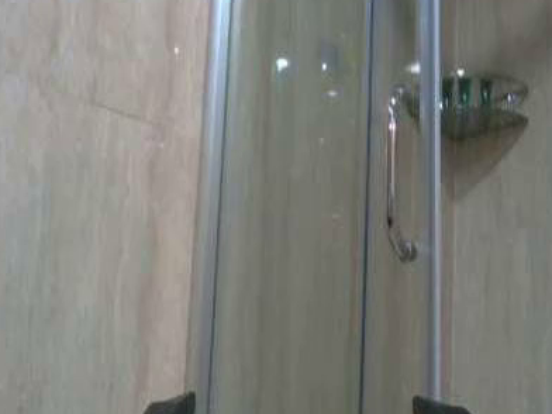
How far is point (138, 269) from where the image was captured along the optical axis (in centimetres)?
73.1

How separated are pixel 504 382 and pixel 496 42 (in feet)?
2.27

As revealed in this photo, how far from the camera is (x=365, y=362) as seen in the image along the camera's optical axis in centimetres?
50.4

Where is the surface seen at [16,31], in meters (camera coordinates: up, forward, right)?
(0.183, 0.666, -0.365)

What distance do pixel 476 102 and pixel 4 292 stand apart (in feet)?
3.59

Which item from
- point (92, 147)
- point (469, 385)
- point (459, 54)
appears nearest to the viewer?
point (92, 147)

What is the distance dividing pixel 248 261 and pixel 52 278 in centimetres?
30.2

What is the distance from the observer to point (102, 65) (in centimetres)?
73.2

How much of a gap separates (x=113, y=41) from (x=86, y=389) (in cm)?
40.4

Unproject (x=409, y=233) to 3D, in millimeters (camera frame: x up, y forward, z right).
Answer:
(-22, 503, 146)

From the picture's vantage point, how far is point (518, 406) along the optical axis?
1090 millimetres

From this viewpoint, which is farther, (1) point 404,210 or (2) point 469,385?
(2) point 469,385

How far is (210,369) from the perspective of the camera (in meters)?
0.74

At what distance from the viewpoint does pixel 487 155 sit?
1.25 m

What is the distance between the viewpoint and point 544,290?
1094mm

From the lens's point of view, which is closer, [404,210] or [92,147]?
[404,210]

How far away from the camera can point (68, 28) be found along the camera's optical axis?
0.71m

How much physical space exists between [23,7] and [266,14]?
1.301 feet

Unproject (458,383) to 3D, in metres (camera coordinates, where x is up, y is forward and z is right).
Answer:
(-0.358, 1.209, 0.492)

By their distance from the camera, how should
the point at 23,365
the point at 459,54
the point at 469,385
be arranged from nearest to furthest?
the point at 23,365, the point at 469,385, the point at 459,54

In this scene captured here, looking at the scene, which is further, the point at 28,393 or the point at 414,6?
the point at 28,393

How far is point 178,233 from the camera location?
0.78 meters

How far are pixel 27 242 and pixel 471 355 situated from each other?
1058 millimetres
